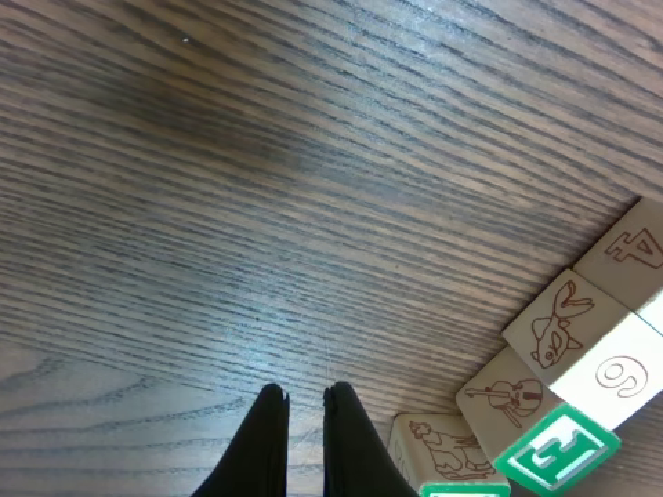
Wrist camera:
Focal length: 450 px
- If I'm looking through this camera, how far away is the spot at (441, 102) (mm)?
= 125
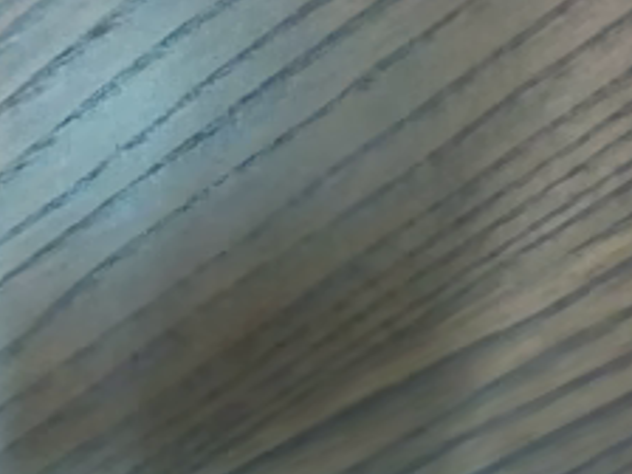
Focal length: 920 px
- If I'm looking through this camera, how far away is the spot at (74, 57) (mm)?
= 191
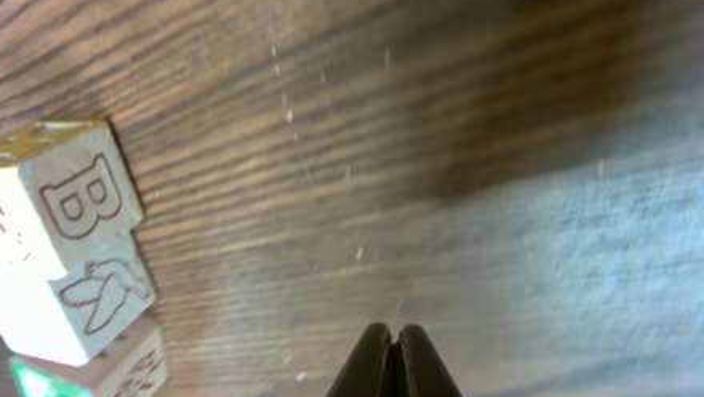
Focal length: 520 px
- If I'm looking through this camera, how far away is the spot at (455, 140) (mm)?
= 103
